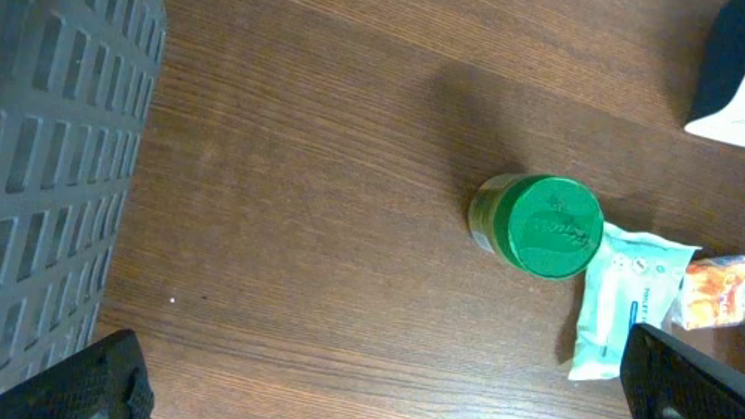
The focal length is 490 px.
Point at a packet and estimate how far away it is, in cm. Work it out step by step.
Location: (639, 263)
Opposite edges: (594, 378), (652, 234)
Apparent span = √((652 - 594)² + (378 - 234)²) = 155 px
Physical span ≈ 12.7 cm
Distance from the camera = focal length · physical span / apparent span = 490 · 12.7 / 155 = 40.1 cm
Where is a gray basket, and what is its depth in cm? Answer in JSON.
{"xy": [39, 23], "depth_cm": 16.1}
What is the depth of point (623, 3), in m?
0.40
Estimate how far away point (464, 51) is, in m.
0.39
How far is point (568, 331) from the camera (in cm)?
40.3
